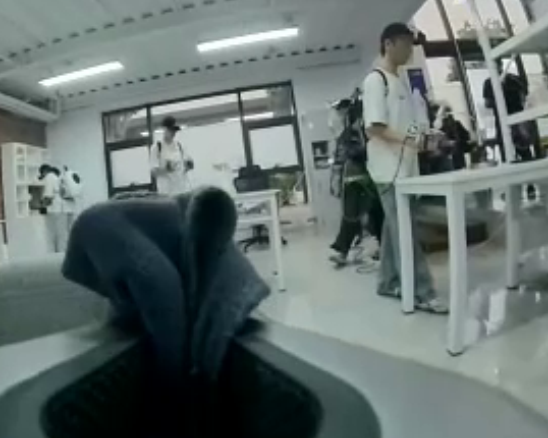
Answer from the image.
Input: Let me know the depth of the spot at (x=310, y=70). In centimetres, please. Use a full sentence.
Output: From the viewpoint of this photo, the spot at (x=310, y=70) is 476 centimetres away.
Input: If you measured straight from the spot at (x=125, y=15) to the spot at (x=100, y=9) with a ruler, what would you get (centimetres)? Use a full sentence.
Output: As the crow flies, the spot at (x=125, y=15) to the spot at (x=100, y=9) is 31 centimetres.
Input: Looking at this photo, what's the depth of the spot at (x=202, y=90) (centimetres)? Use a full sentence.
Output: The spot at (x=202, y=90) has a depth from the camera of 460 centimetres.
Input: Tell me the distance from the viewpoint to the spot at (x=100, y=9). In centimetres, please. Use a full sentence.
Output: In camera coordinates, the spot at (x=100, y=9) has a depth of 238 centimetres.
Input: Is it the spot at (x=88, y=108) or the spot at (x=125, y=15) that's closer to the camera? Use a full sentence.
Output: Between the spot at (x=88, y=108) and the spot at (x=125, y=15), the one more in the foreground is the spot at (x=125, y=15).
